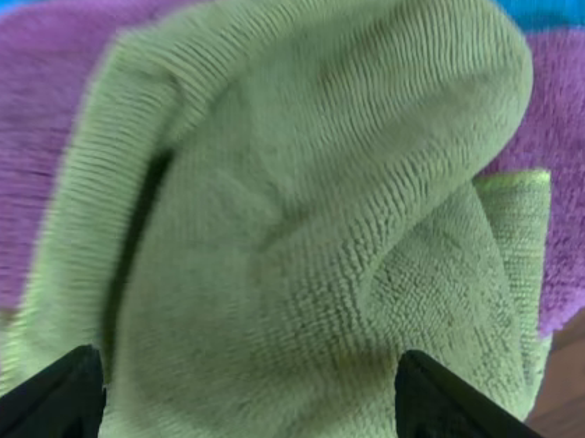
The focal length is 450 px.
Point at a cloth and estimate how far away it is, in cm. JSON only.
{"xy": [279, 244], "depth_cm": 11.1}
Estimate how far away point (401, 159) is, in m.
0.108
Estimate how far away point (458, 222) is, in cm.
11.6
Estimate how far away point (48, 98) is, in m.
0.157
